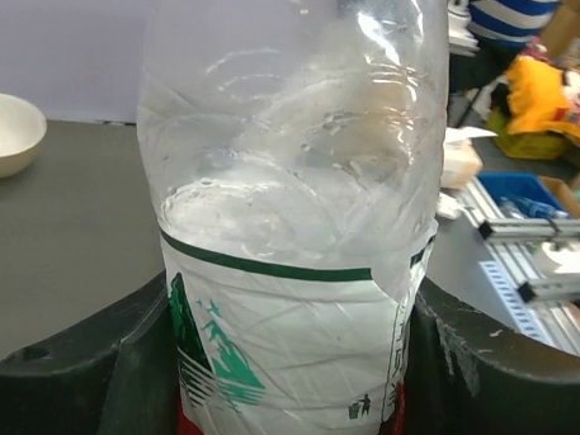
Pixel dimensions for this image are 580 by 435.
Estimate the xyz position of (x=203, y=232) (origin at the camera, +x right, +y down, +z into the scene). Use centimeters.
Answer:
(-1.4, 0.2, 8.3)

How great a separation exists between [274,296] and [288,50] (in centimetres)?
3.9

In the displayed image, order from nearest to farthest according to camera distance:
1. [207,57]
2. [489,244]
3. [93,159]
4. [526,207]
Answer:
[207,57], [93,159], [489,244], [526,207]

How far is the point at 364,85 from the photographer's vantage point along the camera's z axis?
0.247 ft

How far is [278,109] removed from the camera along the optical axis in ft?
0.256

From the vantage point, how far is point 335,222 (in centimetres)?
7.9

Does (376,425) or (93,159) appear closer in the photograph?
(376,425)

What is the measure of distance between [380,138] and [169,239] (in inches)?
1.58

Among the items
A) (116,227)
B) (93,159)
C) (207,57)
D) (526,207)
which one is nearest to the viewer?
(207,57)

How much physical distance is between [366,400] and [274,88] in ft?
0.185

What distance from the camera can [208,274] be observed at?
84mm

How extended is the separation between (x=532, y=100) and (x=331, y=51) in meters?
2.750

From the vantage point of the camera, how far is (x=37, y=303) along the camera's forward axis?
511 mm

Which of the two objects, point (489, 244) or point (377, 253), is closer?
point (377, 253)

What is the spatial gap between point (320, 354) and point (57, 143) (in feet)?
2.219

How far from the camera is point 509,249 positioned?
0.832 meters

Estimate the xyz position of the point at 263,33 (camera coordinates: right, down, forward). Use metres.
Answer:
(-0.004, -0.029, 0.076)

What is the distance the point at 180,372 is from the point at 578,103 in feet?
9.790

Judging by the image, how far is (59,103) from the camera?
73.1 cm

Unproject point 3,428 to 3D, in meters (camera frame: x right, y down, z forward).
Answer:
(-0.031, 0.022, 0.053)

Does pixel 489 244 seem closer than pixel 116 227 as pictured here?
No

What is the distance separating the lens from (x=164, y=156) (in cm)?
8.7

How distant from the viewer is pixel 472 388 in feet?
0.223
